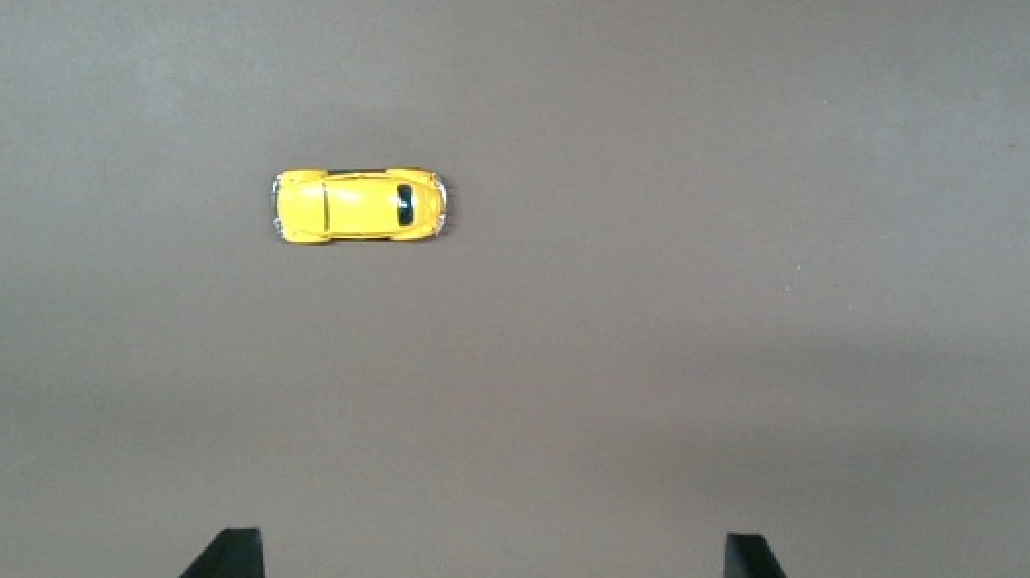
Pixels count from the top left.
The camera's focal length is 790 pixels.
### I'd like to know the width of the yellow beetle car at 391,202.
4.2 cm

